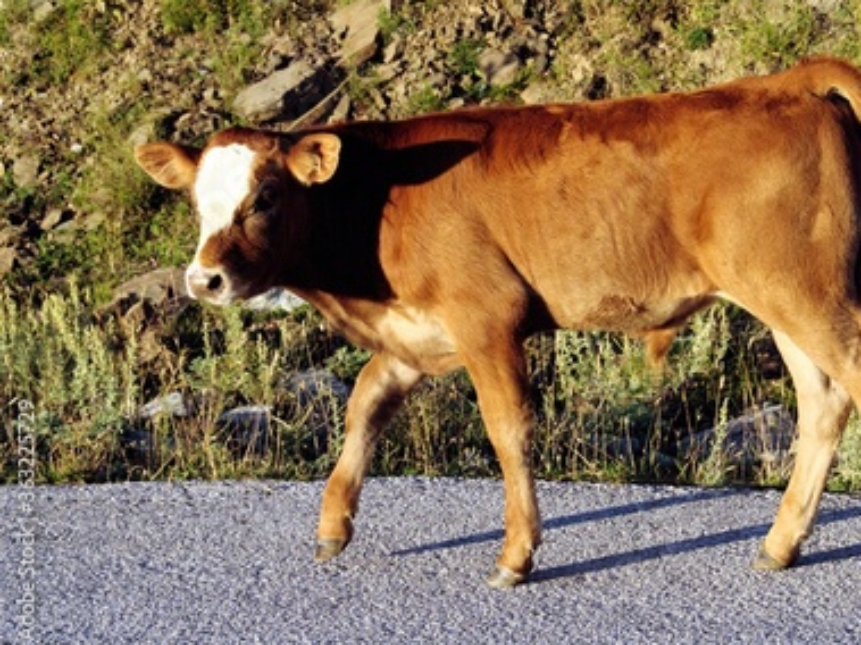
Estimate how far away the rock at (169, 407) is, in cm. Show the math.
Edge pixels: (139, 409), (194, 406)
True size: about 32.9 cm
Size in the image = sqrt((194 - 139)^2 + (409 - 406)^2) = 55 px
Focal length: about 1740 px
Distance from the camera = focal length * true size / size in the image = 1740 * 32.9 / 55 = 1040.8 cm
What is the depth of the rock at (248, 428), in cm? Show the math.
Edge pixels: (218, 421), (270, 421)
True size: about 30.0 cm
Size in the image = 270 - 218 = 52 px
Distance from the camera = focal length * true size / size in the image = 1740 * 30.0 / 52 = 1003.8 cm
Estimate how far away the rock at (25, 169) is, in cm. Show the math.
Edge pixels: (25, 154), (25, 188)
True size: about 30.2 cm
Size in the image = 188 - 154 = 34 px
Distance from the camera = focal length * true size / size in the image = 1740 * 30.2 / 34 = 1545.5 cm
